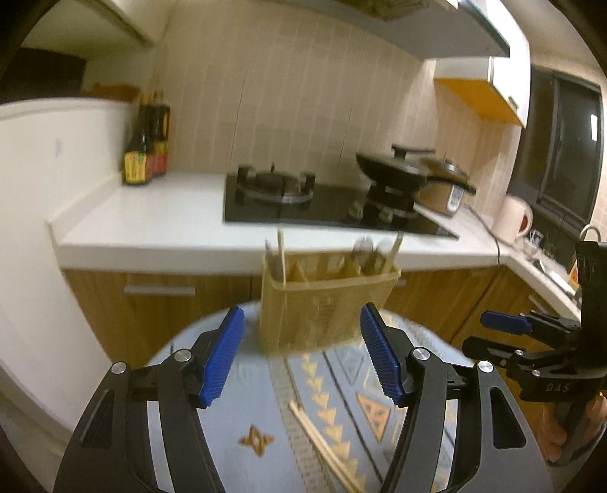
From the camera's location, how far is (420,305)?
64.8 cm

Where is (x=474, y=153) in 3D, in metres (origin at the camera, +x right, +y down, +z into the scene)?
(1.110, -0.641, 1.118)

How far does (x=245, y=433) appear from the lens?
0.685 ft

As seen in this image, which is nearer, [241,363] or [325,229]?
[241,363]

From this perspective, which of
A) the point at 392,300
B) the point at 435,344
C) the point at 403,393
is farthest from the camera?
the point at 392,300

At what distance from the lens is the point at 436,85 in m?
0.83

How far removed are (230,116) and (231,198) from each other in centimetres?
42.4

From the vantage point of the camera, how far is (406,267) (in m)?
0.49

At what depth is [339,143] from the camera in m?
0.89

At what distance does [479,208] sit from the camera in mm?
1133

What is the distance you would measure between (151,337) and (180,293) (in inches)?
6.52

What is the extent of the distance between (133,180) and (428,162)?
3.730ft

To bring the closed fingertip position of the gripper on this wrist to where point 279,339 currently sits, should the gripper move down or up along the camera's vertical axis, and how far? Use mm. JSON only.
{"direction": "down", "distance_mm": 83}

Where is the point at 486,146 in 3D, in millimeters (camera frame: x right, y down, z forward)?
(1154, -663, 1023)

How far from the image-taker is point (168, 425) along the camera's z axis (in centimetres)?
4.3

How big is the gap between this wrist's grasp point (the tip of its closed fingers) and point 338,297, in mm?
158

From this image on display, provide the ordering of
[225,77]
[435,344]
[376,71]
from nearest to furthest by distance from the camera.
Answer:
[435,344] < [225,77] < [376,71]

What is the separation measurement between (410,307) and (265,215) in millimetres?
491

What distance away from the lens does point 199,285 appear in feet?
1.23

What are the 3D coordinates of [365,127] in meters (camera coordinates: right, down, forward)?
(0.268, -0.537, 0.880)

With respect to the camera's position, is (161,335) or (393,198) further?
(393,198)

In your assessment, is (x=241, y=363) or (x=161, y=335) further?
(x=161, y=335)

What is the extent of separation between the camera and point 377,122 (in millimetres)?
880

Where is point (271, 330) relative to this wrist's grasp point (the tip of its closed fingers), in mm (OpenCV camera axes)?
(-40, 66, 157)

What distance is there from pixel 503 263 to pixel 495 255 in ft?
0.51

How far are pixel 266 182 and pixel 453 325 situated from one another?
93.6 cm

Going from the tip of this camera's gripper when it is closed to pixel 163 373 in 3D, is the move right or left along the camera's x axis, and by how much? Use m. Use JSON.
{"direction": "left", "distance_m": 0.048}
